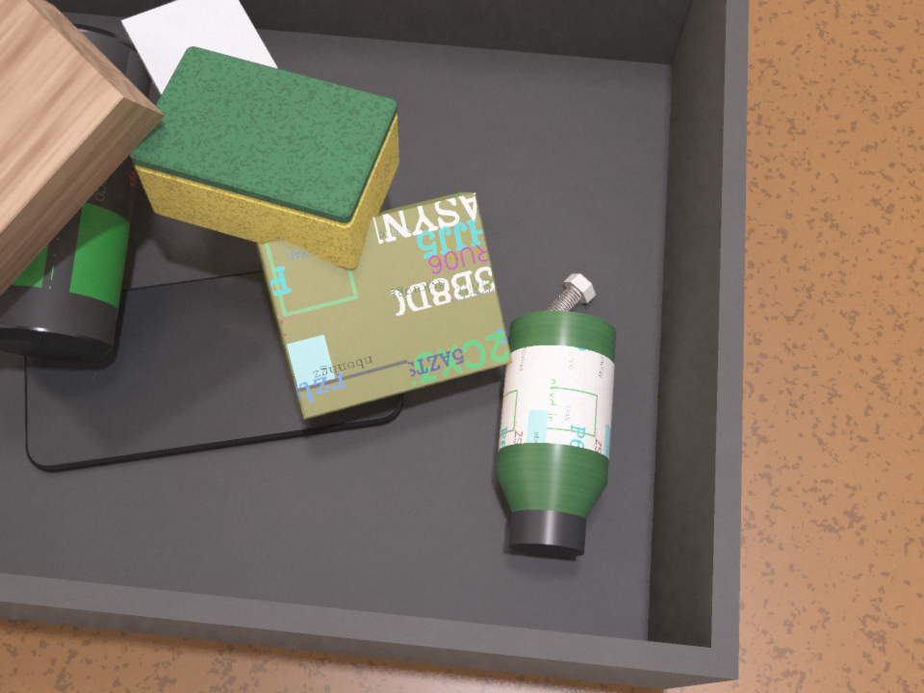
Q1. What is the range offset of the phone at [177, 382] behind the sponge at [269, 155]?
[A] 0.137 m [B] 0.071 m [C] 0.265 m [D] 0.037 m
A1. B

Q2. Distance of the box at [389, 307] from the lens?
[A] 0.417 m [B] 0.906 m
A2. A

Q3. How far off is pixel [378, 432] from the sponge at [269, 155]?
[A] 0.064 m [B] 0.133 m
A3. B

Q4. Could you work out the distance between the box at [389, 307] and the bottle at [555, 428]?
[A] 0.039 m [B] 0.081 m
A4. B

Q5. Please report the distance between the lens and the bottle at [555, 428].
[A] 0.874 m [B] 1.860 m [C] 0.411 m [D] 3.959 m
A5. C

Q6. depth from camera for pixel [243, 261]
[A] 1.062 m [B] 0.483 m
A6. B

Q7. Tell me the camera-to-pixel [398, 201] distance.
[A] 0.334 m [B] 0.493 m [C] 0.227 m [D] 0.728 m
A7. B

